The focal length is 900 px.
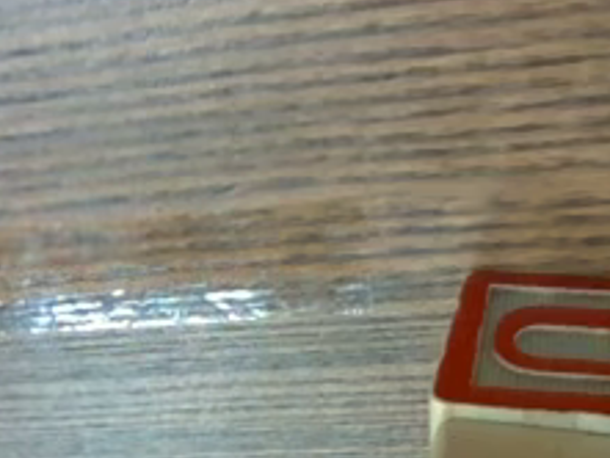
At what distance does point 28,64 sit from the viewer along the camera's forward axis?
5.02 inches

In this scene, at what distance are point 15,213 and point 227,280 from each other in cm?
3.2

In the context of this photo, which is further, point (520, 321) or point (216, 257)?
point (216, 257)

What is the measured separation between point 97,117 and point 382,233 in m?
0.04

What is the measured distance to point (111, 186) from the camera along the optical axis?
133 millimetres

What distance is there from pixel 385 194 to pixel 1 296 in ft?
0.21

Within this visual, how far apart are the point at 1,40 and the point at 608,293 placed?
85 mm

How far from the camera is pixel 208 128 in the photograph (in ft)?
0.41

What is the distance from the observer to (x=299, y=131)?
12.0 cm

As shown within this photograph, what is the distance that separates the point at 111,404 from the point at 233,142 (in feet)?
0.18

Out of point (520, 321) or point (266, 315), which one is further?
point (266, 315)

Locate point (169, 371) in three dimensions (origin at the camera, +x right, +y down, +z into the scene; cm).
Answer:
(-2.1, 2.3, 14.7)

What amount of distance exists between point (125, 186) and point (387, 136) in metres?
0.04

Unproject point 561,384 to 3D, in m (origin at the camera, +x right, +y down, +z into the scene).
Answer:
(0.029, 0.018, 0.099)

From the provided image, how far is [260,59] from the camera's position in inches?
4.63

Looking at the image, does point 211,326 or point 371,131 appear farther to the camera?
point 211,326

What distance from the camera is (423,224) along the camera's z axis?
0.12 meters

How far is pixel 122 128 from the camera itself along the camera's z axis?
0.13m

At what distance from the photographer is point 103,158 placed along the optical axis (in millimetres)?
131

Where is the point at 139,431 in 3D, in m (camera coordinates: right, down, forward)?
(-0.027, 0.034, 0.155)

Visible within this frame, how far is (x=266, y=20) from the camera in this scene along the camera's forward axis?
115 millimetres
